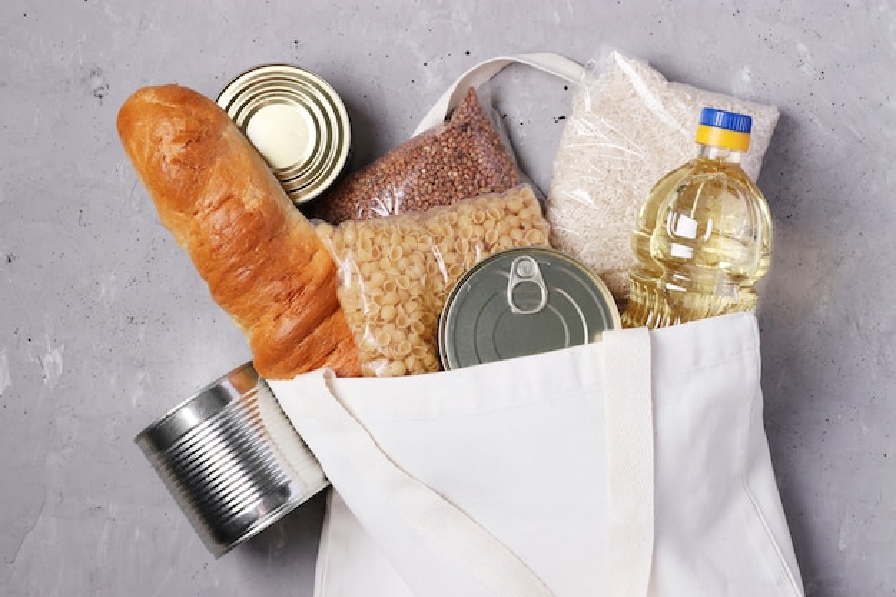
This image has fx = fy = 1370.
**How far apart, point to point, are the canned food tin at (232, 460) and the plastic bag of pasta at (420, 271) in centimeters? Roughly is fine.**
~15 centimeters

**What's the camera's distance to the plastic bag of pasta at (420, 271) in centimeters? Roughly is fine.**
~76 centimeters

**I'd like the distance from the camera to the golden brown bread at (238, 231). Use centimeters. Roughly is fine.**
~75 centimeters

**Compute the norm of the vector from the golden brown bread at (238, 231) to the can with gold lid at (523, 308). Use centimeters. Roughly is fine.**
~16 centimeters

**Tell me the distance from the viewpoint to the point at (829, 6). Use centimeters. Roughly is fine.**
~83 centimeters

